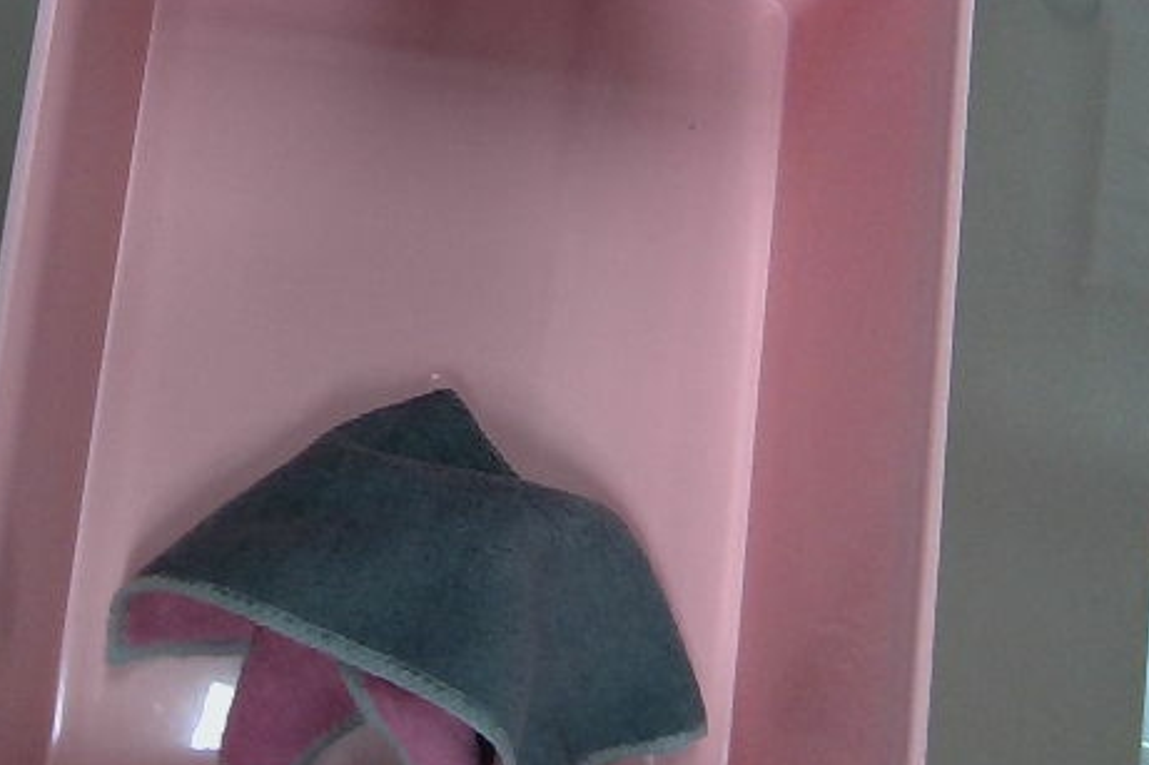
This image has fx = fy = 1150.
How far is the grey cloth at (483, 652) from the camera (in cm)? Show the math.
Real size ≈ 13.1 cm
Edges: (259, 483), (621, 756)
Size in the image = √((621 − 259)² + (756 − 483)²) = 453 px
Distance from the camera = focal length × real size / size in the image = 1150 × 13.1 / 453 = 33.3 cm
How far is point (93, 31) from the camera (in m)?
0.327
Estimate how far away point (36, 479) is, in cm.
32.2
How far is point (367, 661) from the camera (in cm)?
29.0
